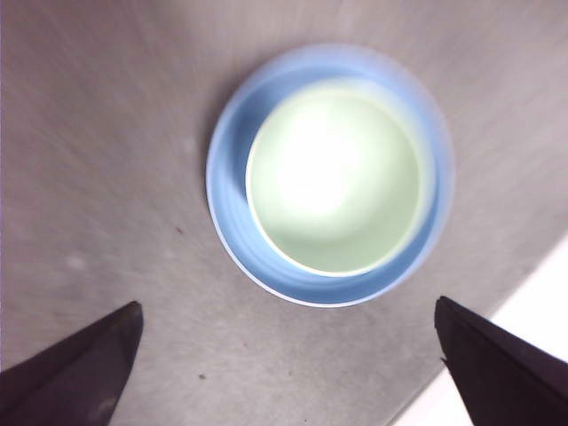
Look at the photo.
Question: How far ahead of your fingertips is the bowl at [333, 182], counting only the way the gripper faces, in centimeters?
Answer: approximately 22.6 cm

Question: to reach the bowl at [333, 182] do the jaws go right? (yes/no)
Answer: yes

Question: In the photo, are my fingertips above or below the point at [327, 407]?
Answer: above

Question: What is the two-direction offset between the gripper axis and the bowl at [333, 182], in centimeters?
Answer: 3.5 cm right and 2.4 cm down

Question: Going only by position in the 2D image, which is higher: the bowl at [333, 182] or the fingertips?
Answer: the bowl at [333, 182]

